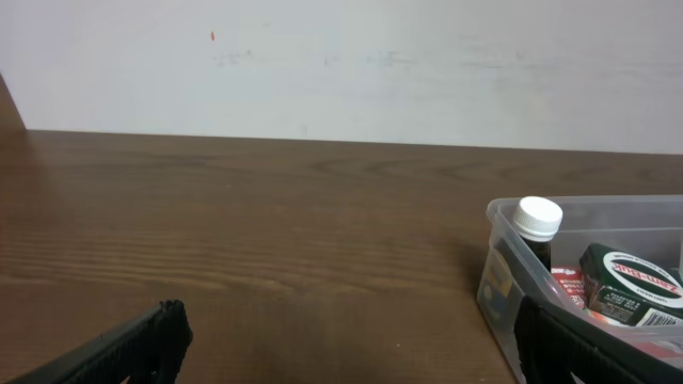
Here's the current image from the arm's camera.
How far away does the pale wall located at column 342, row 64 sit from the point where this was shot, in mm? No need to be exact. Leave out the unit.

550

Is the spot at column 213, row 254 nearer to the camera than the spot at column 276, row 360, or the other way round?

spot at column 276, row 360

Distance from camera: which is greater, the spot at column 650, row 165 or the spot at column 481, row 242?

spot at column 650, row 165

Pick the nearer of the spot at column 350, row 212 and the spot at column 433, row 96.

spot at column 350, row 212

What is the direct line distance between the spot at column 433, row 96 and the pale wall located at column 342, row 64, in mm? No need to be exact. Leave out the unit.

162

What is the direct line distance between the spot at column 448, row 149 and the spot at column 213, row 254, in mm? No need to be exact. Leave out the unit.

429

